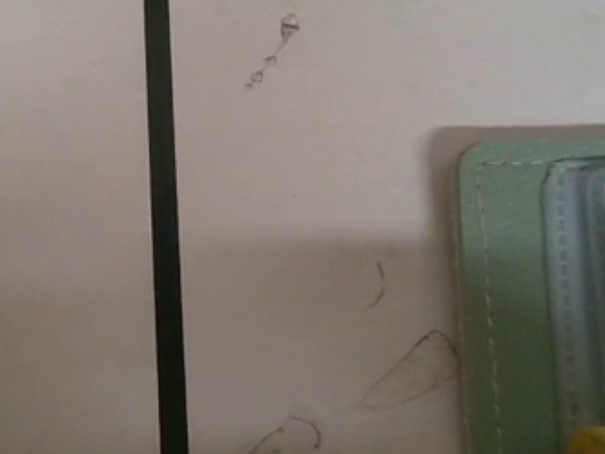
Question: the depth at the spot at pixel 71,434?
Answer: 9.7 centimetres

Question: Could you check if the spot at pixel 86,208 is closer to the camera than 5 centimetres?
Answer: nope

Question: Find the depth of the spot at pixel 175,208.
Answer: 10.4 centimetres

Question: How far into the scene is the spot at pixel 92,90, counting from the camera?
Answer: 10.5 centimetres

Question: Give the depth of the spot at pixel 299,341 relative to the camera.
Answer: 10.5 centimetres

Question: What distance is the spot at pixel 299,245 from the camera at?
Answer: 10.7 centimetres

